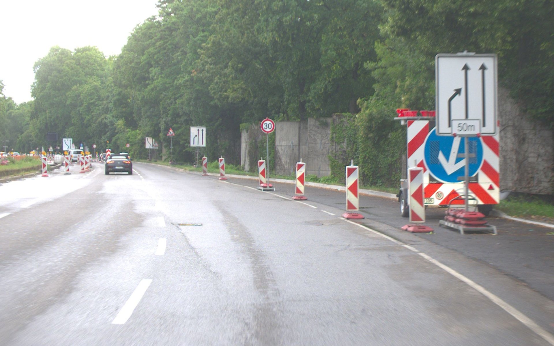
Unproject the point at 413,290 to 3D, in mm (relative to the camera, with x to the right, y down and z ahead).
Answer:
(1534, 1334, 10986)

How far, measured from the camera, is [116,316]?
9.06 m

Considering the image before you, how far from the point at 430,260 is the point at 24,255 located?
229 inches

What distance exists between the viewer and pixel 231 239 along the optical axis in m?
17.7

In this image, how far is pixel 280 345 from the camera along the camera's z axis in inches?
309

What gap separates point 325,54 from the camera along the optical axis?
204 feet

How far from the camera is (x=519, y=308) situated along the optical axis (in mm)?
9693

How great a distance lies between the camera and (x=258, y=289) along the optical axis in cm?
1106

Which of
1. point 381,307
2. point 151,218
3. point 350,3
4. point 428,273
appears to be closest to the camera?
point 381,307

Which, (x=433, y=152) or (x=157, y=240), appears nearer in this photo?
(x=157, y=240)

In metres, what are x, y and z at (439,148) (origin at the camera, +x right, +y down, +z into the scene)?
(3.85, -0.48, 23.27)

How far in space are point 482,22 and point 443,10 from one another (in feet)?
4.12

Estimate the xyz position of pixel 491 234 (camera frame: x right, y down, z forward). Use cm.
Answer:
(417, 125, 1905)

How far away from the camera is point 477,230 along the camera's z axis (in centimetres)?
1877

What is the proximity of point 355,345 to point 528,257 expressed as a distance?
7.47 metres

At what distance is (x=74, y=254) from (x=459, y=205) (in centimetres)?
1150

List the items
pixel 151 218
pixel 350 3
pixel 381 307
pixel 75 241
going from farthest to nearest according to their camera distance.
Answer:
pixel 350 3 → pixel 151 218 → pixel 75 241 → pixel 381 307

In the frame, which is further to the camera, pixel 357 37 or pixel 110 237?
pixel 357 37

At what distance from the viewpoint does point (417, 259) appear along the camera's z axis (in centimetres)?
1429

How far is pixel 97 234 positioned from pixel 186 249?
9.67ft

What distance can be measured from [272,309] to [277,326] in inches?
37.6

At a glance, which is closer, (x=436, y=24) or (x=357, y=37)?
(x=436, y=24)

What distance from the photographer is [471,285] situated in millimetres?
11377
